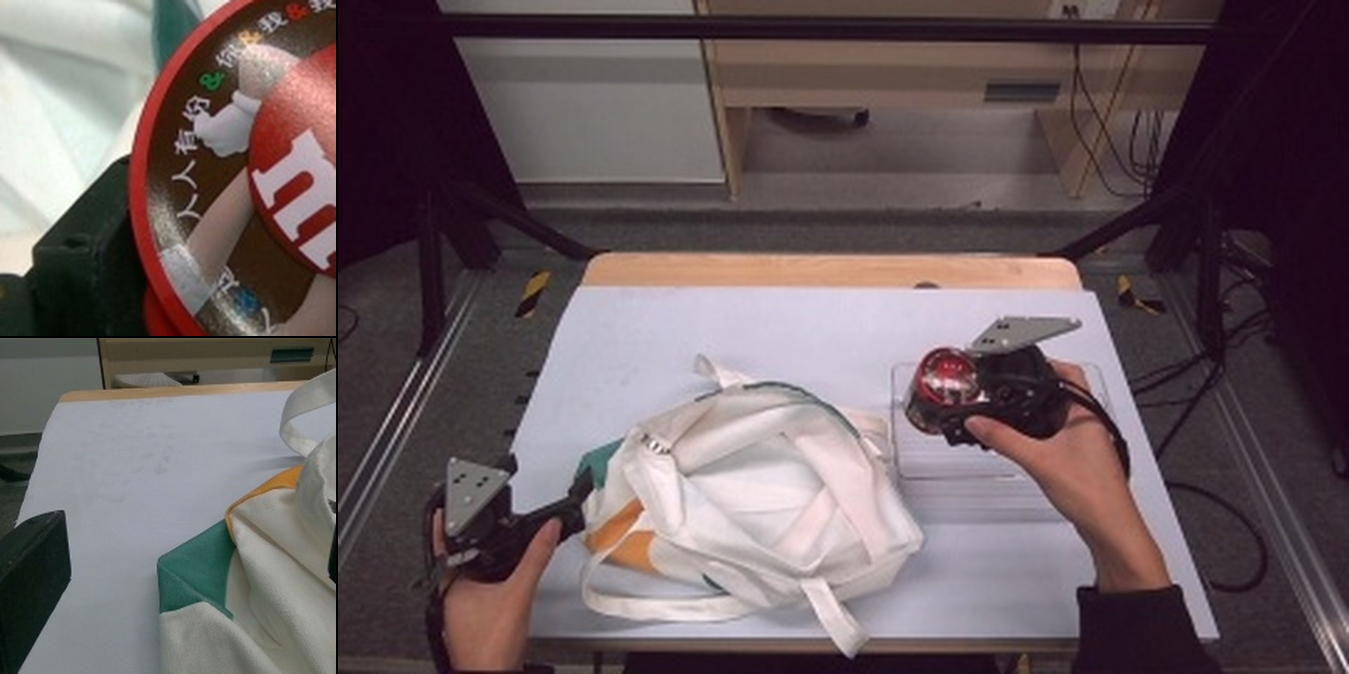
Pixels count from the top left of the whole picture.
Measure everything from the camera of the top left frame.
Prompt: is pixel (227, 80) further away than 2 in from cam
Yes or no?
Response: yes

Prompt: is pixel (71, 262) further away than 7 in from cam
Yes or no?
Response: no

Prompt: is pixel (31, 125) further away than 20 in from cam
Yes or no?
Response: no

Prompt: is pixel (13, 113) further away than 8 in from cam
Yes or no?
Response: yes

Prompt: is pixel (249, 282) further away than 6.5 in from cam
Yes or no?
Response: no

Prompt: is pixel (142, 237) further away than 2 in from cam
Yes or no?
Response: yes

